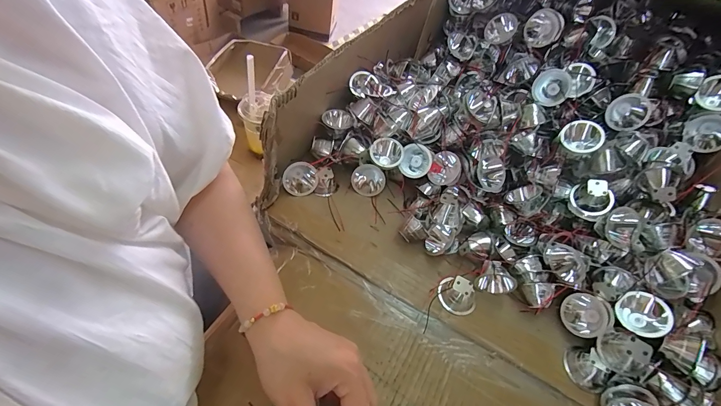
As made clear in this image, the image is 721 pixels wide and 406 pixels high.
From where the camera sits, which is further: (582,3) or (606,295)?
(582,3)

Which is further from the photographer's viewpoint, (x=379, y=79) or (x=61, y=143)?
(x=379, y=79)

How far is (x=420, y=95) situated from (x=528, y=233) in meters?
0.218

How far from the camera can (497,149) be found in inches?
15.67

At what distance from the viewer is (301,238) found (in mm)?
393

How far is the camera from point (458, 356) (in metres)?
0.338

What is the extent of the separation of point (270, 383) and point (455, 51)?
456 millimetres

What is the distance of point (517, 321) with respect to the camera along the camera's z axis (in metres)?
0.361

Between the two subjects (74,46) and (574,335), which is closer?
(74,46)

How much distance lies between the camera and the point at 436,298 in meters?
0.367

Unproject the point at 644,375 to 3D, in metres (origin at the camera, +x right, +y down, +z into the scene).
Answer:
(0.257, 0.157, 0.306)

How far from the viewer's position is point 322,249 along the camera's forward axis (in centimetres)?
38.8

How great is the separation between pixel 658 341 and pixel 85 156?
1.472 ft

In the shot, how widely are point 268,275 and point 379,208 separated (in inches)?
7.24

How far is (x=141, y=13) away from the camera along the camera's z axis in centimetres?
21.8

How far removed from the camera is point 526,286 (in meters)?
0.362

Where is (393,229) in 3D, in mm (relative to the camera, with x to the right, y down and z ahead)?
(40, 32, 417)

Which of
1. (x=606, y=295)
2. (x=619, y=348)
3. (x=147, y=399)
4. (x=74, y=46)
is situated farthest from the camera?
(x=606, y=295)

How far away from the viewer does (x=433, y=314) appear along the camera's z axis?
1.179 feet

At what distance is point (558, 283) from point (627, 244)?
7.8 centimetres

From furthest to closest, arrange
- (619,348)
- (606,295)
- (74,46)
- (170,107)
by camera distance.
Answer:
(606,295) > (619,348) > (170,107) > (74,46)

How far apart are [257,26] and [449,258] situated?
1.757 metres

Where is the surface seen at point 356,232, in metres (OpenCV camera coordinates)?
(-0.005, 0.036, 0.405)
